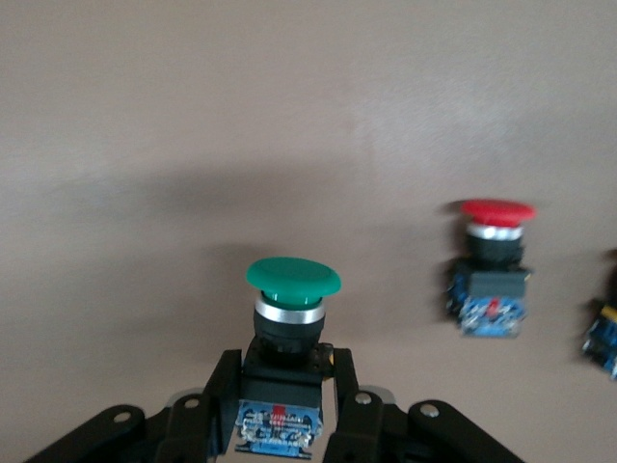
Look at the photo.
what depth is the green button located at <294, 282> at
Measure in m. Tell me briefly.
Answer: The green button located at <294, 282> is at a depth of 0.149 metres.
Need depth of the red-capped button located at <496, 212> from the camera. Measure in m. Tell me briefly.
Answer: The estimated depth of the red-capped button located at <496, 212> from the camera is 0.202 metres.
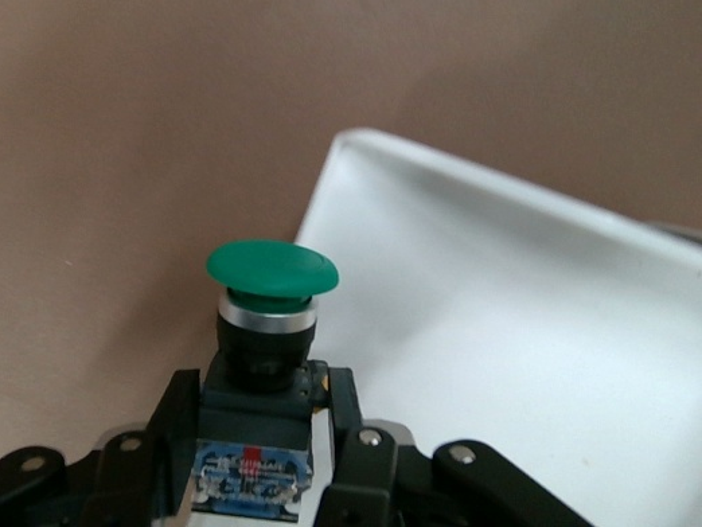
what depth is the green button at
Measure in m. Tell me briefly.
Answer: The green button is at a depth of 0.146 metres.
